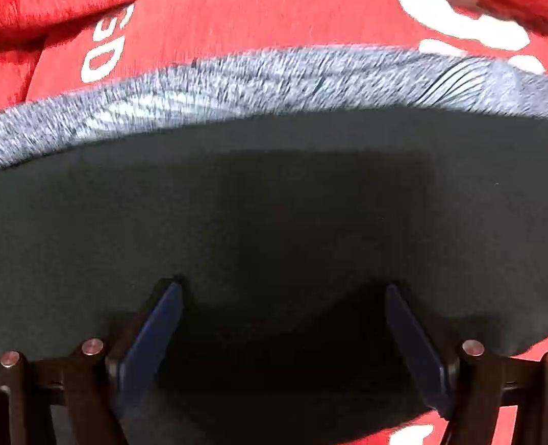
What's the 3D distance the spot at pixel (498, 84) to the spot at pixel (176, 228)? 16.5cm
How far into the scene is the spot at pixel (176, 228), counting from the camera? 11.1cm
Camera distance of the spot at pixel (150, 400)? 10.0cm
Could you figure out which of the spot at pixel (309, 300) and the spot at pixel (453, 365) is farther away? The spot at pixel (309, 300)
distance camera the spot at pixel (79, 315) 10.5cm
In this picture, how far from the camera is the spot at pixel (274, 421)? 10.0cm
